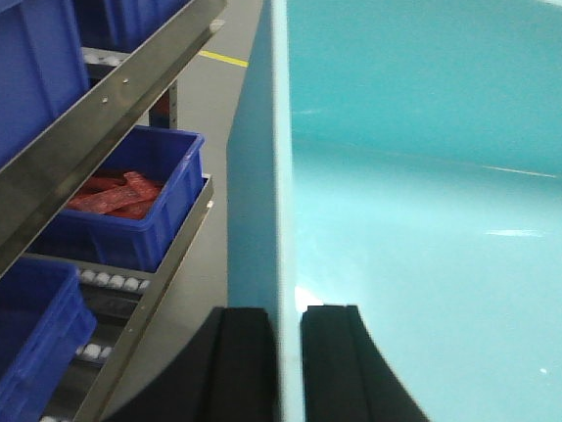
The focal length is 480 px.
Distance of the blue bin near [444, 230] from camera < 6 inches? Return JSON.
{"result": false}
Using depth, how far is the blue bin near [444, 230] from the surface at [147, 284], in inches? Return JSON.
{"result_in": 36.8}
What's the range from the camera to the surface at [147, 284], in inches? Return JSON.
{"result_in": 43.0}
